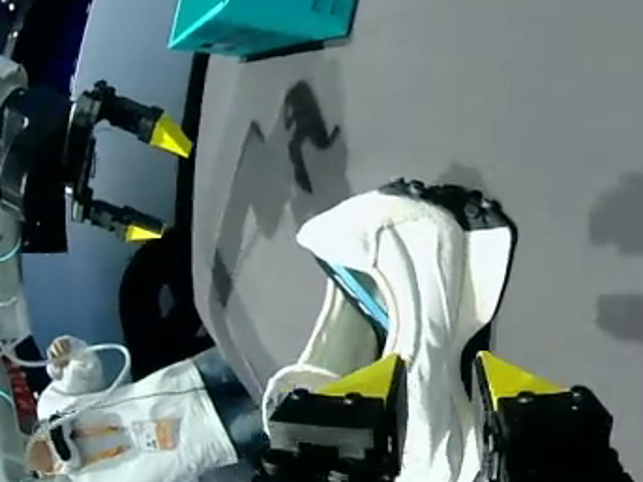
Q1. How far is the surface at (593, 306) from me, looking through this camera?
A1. 19.3 cm

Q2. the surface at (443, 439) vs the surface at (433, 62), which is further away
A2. the surface at (433, 62)

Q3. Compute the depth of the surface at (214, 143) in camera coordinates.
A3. 79.6 cm

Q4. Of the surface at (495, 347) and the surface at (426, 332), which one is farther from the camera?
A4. the surface at (495, 347)

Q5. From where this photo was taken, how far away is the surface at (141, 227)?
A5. 35.6 cm

